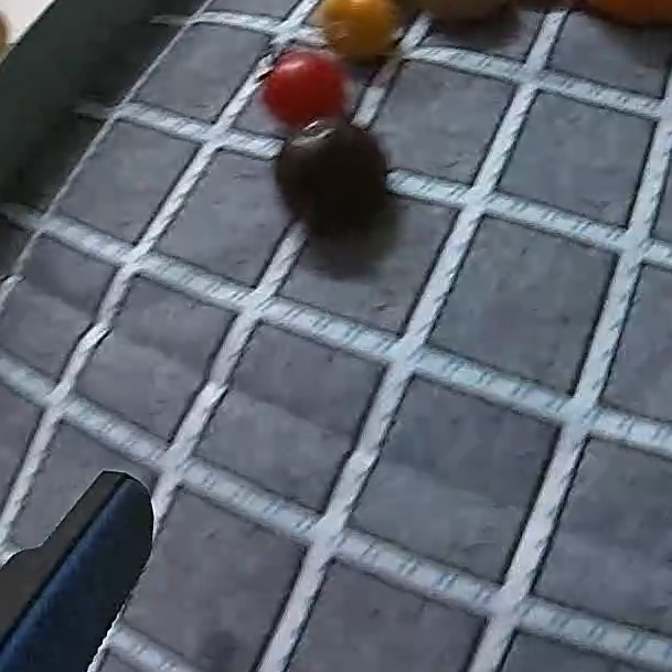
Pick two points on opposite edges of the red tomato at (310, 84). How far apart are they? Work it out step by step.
Physical size ≈ 2.3 cm
Edge pixels: (261, 102), (345, 73)
Apparent size = √((345 − 261)² + (102 − 73)²) = 89 px
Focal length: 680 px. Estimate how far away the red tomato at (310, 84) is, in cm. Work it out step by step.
Depth = focal length × physical size ÷ apparent size = 680 × 2.3 ÷ 89 = 17.6 cm
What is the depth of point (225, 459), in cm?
14.2
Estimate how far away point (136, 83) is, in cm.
19.8
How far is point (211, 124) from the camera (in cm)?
18.6
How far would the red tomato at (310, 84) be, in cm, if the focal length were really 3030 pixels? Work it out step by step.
Depth = focal length × physical size ÷ apparent size = 3030 × 2.3 ÷ 89 = 78.3 cm
